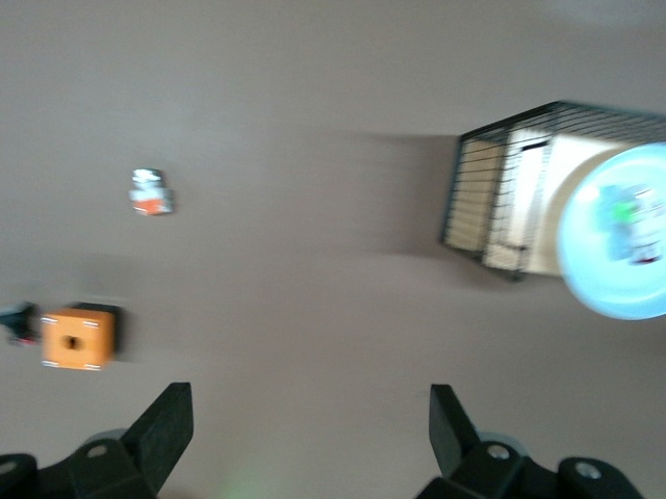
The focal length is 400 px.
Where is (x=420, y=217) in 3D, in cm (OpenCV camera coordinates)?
(12.5, -5.3, 59.5)

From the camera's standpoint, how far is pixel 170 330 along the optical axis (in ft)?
2.048

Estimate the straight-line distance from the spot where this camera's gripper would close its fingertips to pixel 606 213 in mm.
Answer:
419

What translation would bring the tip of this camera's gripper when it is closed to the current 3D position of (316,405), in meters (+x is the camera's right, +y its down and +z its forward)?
(-0.021, 0.183, 0.483)

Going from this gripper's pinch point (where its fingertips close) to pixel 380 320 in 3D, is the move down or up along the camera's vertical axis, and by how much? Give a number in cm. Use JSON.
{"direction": "down", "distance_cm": 4.1}

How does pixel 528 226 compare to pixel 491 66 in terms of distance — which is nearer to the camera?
pixel 528 226

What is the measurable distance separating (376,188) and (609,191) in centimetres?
28.5

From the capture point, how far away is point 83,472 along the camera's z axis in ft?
0.313

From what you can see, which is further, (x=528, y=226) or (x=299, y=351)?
(x=299, y=351)

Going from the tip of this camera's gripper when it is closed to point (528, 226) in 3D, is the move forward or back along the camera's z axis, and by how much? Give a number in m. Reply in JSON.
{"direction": "forward", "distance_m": 0.274}

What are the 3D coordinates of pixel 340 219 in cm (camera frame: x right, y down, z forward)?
(0.7, -5.0, 59.5)

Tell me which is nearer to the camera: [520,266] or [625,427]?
[520,266]

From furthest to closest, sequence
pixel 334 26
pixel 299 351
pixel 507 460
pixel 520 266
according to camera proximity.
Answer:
pixel 299 351, pixel 334 26, pixel 520 266, pixel 507 460

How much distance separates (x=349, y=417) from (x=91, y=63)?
2.125 feet

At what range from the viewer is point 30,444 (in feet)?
2.162

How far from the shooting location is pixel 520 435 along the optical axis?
25.88 inches

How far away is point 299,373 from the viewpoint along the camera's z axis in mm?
638

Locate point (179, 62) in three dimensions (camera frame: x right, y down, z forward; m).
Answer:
(-0.217, -0.265, 0.555)

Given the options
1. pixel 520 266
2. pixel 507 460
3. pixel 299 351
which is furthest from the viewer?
pixel 299 351

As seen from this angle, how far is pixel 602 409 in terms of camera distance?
65.0 centimetres

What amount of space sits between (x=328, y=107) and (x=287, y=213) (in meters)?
0.161

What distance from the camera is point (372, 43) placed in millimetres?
552

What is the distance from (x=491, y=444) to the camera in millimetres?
109

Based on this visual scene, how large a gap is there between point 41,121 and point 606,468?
718mm

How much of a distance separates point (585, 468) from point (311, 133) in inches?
21.07

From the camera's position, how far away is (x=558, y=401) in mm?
647

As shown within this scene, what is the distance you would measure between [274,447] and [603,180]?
1.974ft
